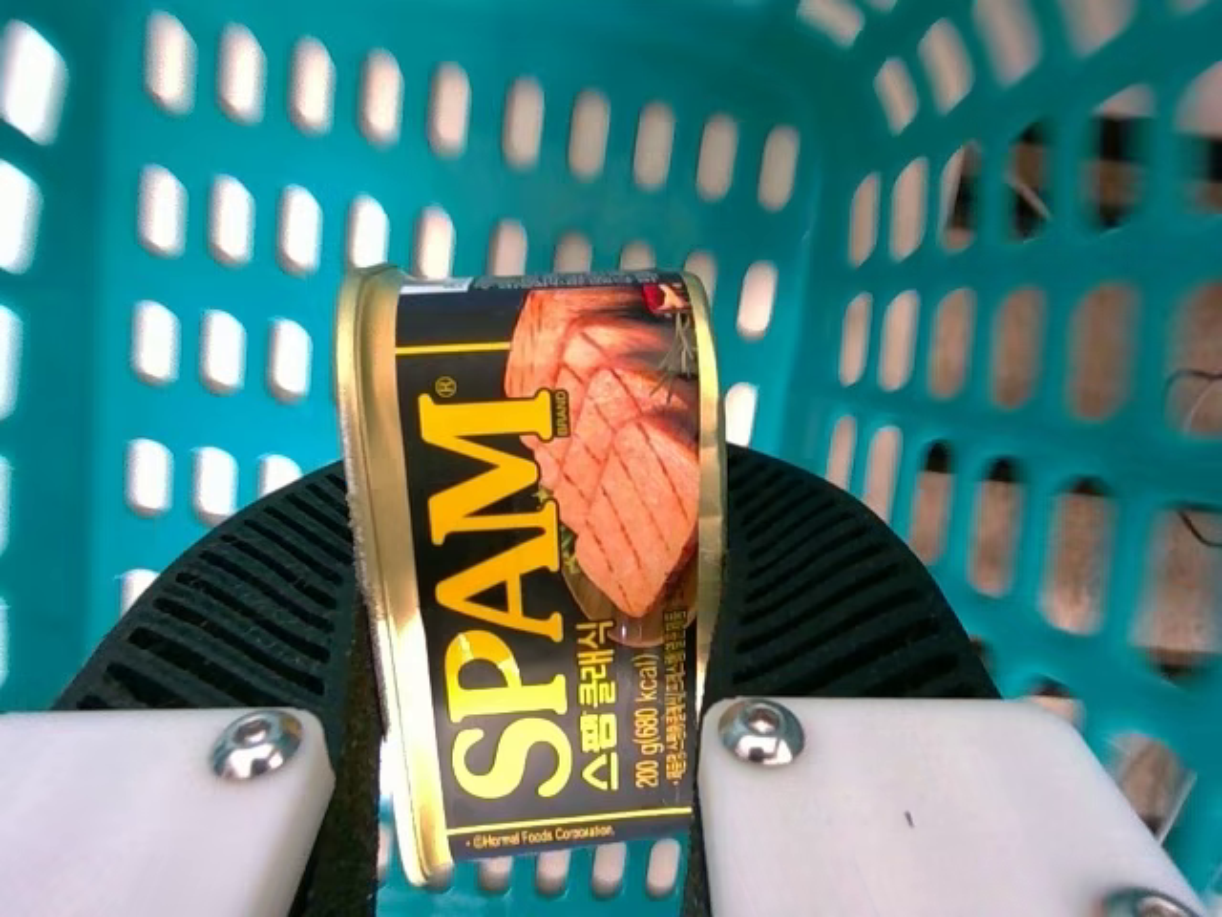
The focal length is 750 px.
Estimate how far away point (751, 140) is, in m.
0.209
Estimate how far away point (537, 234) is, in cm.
20.9
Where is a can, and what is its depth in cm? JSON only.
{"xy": [556, 652], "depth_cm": 10.1}
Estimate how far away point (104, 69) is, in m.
0.182
